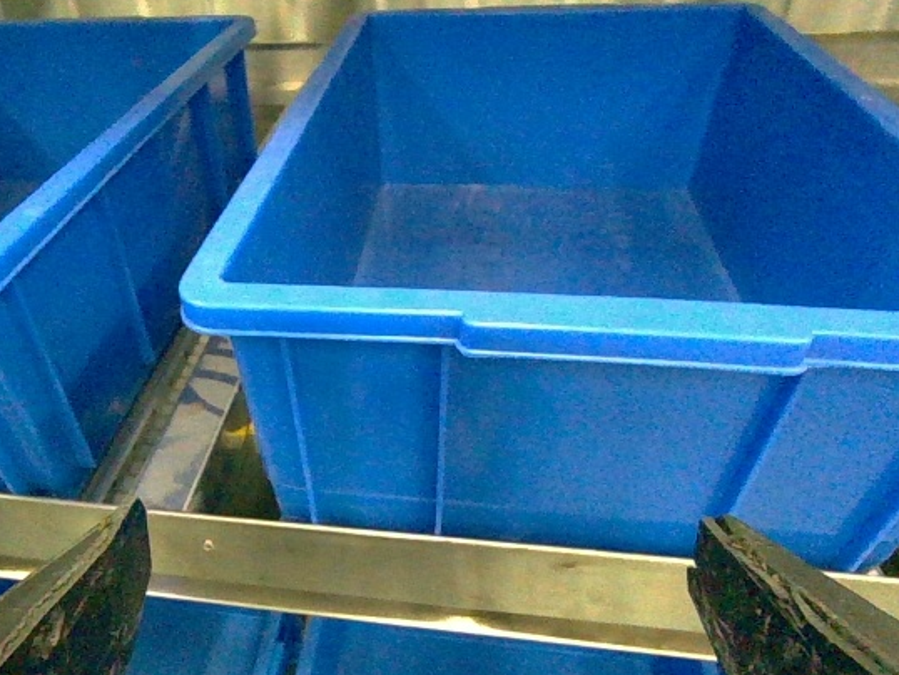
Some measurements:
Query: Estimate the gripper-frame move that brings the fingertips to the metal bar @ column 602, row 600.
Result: 107 millimetres to the right, 186 millimetres down, 154 millimetres forward
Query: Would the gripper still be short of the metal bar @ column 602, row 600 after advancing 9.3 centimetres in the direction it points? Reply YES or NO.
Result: YES
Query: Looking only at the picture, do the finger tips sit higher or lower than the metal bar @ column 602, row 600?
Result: higher
